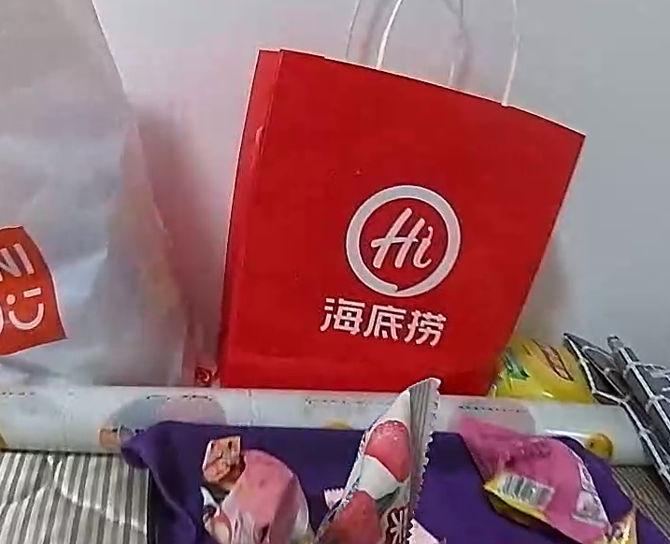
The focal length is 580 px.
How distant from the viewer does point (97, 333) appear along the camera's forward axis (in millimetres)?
352

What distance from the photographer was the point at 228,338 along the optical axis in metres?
0.421

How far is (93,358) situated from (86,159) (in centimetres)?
13.2

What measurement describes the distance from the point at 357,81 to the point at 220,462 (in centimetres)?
25.1

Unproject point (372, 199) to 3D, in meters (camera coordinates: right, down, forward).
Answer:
(0.025, -0.051, 0.401)

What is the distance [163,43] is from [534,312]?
0.454m

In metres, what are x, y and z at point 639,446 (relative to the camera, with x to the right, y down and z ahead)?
(0.289, 0.150, 0.470)

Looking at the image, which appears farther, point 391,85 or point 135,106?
point 135,106

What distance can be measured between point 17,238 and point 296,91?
0.193m

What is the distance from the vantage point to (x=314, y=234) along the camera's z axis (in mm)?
403

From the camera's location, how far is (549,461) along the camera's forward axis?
13.78 inches

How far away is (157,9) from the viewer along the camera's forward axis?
16.13 inches

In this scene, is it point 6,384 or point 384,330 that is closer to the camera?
point 6,384

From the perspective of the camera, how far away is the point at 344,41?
0.452 m

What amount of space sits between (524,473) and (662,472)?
0.193 m

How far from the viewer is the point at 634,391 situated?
488 mm

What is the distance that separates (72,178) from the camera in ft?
1.020

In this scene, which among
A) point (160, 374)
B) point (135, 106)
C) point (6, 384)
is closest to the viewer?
point (6, 384)

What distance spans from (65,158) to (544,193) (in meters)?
0.326

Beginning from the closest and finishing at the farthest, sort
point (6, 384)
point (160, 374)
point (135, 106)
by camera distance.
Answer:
point (6, 384) → point (160, 374) → point (135, 106)

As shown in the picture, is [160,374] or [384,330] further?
[384,330]

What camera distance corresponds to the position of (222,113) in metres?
0.456

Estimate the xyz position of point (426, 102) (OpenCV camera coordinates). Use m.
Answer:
(0.060, -0.118, 0.379)
